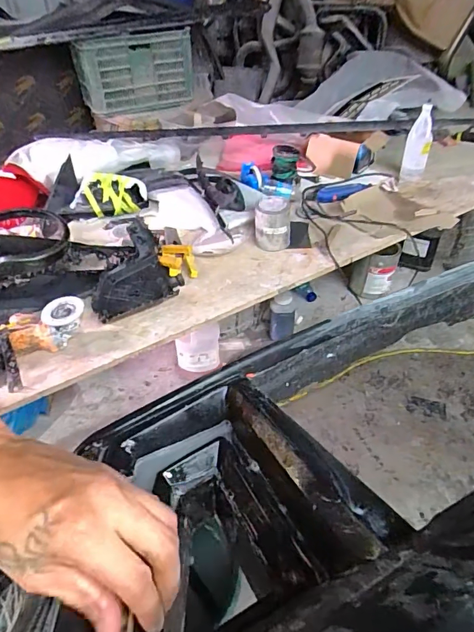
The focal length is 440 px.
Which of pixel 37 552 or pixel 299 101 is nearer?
pixel 37 552

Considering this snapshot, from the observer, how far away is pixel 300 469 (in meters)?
0.30

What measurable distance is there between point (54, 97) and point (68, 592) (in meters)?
2.72

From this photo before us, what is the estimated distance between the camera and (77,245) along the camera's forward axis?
119.5cm

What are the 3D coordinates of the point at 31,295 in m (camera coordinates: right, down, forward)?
(-0.549, -0.054, 1.170)

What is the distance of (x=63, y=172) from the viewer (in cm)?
158.0

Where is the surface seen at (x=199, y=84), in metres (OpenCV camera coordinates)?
(-0.222, -1.358, 2.563)

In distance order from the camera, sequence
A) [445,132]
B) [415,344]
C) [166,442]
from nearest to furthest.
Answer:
[166,442] → [415,344] → [445,132]

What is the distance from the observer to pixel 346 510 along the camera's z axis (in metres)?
0.27

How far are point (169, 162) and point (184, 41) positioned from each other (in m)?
0.69

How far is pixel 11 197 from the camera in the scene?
5.273 ft

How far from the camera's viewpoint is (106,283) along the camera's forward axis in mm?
1183

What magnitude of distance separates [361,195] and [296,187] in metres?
0.23

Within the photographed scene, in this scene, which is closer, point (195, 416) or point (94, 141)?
point (195, 416)

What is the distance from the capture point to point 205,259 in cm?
130.3

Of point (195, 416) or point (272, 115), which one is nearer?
point (195, 416)

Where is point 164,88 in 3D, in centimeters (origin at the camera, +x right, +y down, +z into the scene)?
(-35.3, -111.2, 213.9)

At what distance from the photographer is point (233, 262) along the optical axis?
1302 millimetres

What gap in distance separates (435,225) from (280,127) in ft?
2.35

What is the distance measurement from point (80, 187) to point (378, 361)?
1.22 m

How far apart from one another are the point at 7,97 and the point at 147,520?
2.42 meters

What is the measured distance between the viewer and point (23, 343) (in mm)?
1033

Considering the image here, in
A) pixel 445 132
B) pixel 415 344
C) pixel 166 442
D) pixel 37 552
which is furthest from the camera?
pixel 445 132
